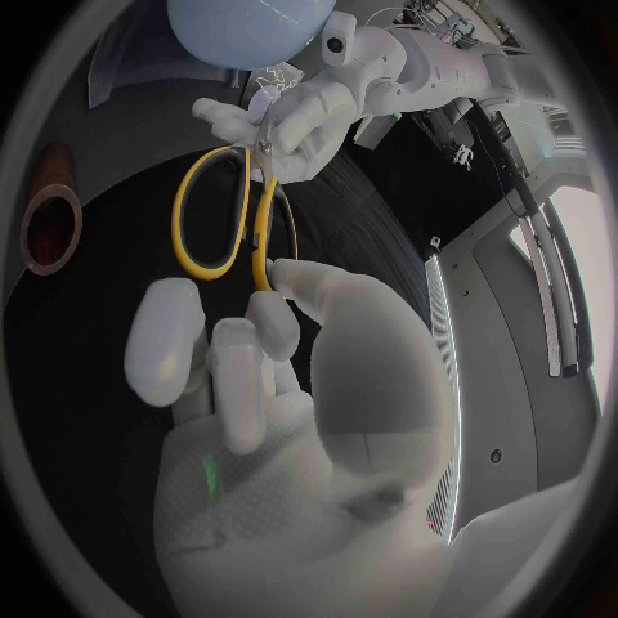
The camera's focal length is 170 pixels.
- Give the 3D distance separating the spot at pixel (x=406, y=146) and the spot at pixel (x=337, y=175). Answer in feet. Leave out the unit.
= 3.8
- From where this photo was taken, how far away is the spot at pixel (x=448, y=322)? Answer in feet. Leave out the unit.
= 4.2
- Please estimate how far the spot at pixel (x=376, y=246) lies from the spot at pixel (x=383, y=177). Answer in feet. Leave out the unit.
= 4.3
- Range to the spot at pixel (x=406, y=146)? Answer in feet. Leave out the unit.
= 5.3
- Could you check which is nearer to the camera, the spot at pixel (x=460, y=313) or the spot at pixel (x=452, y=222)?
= spot at pixel (x=460, y=313)
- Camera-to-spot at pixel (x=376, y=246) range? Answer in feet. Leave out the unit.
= 4.2
